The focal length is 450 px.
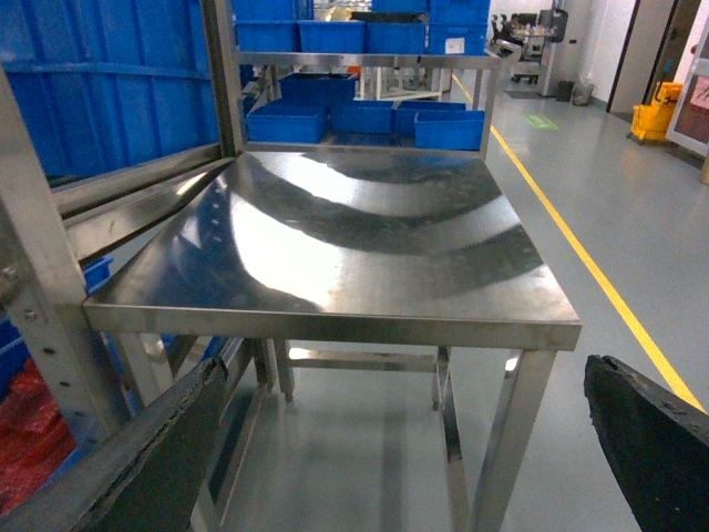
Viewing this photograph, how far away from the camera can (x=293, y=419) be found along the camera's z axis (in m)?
1.352

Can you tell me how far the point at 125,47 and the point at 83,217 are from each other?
369 mm

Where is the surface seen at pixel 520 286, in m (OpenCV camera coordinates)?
(0.184, 0.013, 0.524)

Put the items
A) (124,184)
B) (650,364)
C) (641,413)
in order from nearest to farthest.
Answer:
(641,413), (124,184), (650,364)

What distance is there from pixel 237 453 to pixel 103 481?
3.960 ft

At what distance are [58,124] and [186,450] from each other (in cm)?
81.2

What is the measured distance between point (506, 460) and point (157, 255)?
0.537m

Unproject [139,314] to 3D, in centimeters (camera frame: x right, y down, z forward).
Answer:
(-24.5, 4.2, 48.6)

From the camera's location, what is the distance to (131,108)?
736 millimetres

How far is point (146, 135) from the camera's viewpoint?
78.5cm

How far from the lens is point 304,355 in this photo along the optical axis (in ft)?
4.300

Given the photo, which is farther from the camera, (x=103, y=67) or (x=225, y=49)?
(x=225, y=49)

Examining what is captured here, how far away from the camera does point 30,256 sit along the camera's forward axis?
0.415 meters

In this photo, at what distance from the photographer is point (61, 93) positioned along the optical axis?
678 mm

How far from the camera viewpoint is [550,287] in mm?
520

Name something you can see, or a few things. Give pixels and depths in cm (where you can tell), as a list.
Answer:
- steel counter (334, 244): 62.3 cm
- yellow mop bucket (653, 116)

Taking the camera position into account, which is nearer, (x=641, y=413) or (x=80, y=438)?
(x=641, y=413)

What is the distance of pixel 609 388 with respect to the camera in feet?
0.301
